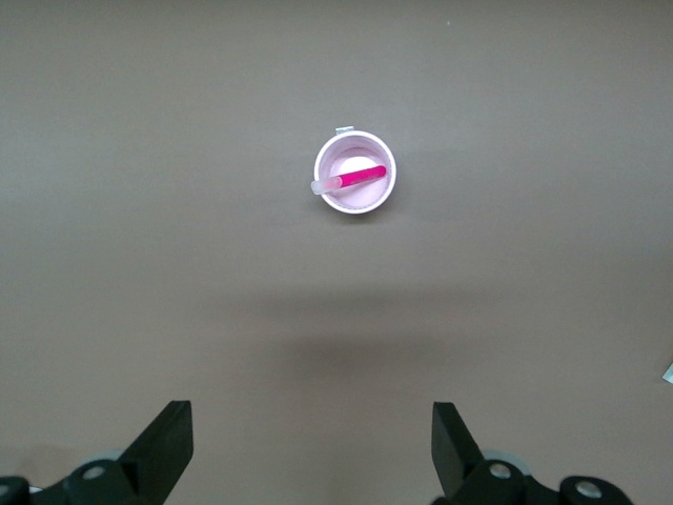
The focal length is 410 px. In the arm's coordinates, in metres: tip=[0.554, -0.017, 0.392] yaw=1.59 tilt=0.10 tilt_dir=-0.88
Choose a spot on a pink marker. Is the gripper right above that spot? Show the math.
Pink marker: pixel (349, 179)
Spot straight below the gripper: (354, 259)
Gap right in the image: about -0.001 m
Gap up in the image: about 0.105 m
Image right, in the arm's axes = (cos(yaw), sin(yaw)) = (cos(1.59), sin(1.59)) = (-0.019, 1.000)
Image up, in the arm's axes = (-sin(yaw), cos(yaw)) = (-1.000, -0.019)
Move = gap right * image right + gap up * image up = -0.001 * (-0.019, 1.000) + 0.105 * (-1.000, -0.019) = (-0.105, -0.003) m
Goal = tip + move = (0.554, -0.017) + (-0.105, -0.003) = (0.449, -0.020) m
Length of the move = sqrt((-0.105)^2 + (-0.003)^2) = 0.105 m
Lined up (within 0.02 m)? 0.105 >= 0.02, so no
